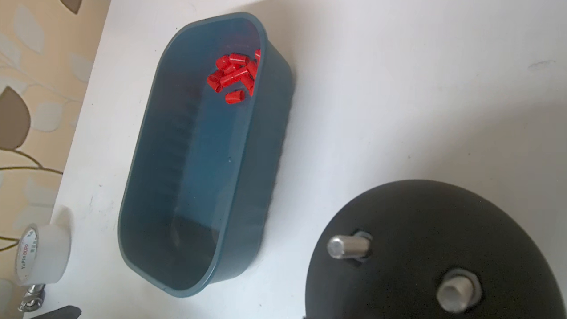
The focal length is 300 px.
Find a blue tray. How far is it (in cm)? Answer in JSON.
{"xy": [207, 151], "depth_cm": 36.5}
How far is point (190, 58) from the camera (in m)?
0.35
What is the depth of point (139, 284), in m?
0.40
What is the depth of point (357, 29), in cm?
28.2
